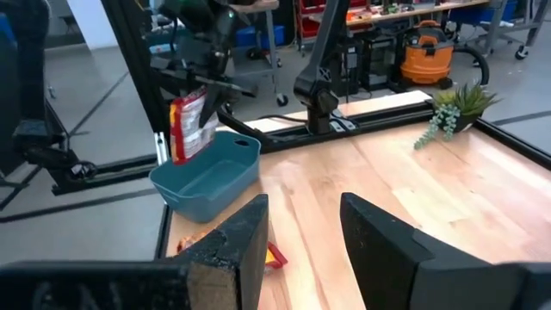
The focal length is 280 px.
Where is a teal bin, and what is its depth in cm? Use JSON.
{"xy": [200, 185], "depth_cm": 59.9}
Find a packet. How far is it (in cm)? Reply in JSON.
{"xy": [192, 138], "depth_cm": 44.2}
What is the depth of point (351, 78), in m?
2.95
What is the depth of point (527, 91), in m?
2.52
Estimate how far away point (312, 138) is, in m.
0.69
